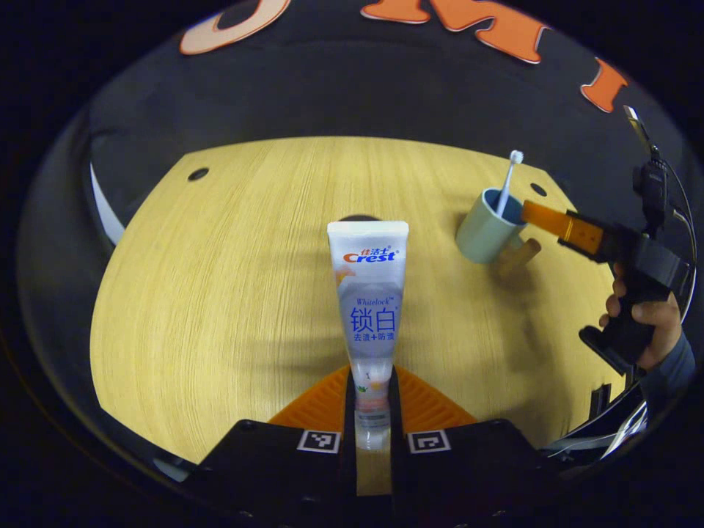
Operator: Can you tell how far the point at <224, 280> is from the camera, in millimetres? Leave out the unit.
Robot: 266
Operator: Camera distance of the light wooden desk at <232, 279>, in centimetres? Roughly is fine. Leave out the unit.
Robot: 27
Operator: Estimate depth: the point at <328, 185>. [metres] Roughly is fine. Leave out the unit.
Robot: 0.36
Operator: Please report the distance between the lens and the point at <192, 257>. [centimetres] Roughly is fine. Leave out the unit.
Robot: 28
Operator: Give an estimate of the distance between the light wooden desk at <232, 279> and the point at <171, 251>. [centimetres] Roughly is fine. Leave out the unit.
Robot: 14
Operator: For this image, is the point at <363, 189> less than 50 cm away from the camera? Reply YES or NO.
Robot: YES
